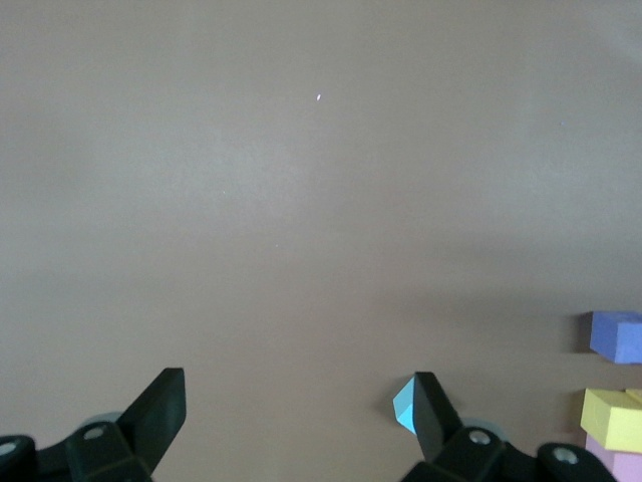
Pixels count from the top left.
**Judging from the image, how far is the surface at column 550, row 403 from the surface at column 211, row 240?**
Roughly 23.6 inches.

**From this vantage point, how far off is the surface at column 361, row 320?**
Roughly 24.4 inches.

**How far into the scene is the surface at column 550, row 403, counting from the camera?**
Roughly 24.1 inches.

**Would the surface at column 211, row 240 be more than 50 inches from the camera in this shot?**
No.

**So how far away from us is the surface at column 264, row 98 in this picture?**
Roughly 23.5 inches.

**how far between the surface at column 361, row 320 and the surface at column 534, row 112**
Roughly 16.0 inches.

